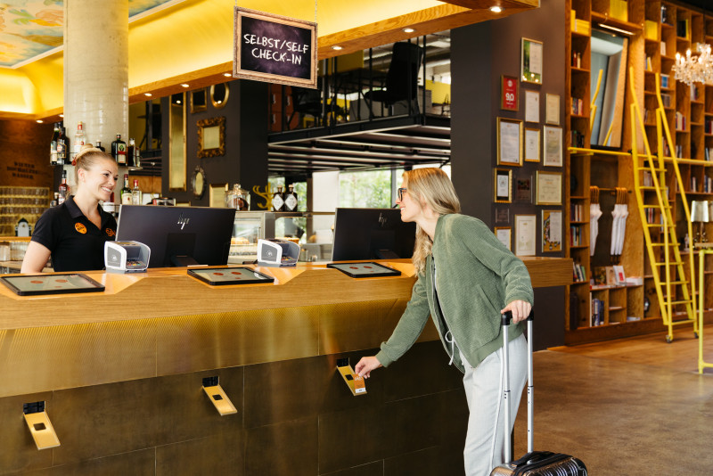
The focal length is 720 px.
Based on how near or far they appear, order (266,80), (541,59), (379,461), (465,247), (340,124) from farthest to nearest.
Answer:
(340,124)
(541,59)
(266,80)
(379,461)
(465,247)

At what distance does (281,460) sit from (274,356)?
16.4 inches

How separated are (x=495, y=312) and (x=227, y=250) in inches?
48.4

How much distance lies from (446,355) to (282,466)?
3.20 feet

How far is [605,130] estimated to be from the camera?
8.64 m

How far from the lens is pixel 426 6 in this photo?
6.05m

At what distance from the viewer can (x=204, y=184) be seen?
1059 cm

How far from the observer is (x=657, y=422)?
480 cm

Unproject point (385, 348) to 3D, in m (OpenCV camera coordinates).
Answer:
(0.11, 0.43, 2.80)

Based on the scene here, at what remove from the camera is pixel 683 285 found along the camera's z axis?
28.0 feet

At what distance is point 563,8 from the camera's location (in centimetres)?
755

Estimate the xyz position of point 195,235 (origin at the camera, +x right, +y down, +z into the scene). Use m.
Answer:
(-0.67, -0.01, 3.00)

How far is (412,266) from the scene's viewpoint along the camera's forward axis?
10.5 ft

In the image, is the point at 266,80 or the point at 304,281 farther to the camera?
the point at 266,80

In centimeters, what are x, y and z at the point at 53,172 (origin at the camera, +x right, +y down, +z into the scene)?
(-581, -125, 1384)

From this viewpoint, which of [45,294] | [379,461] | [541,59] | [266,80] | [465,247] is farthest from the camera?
[541,59]

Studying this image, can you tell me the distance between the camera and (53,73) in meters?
12.0

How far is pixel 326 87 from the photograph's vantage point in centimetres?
1133

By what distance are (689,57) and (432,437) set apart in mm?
6591

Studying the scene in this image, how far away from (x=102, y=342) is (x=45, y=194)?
12463 mm

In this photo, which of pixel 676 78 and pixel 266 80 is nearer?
pixel 266 80

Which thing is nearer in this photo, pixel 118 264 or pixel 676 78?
pixel 118 264

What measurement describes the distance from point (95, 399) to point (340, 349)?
3.26ft
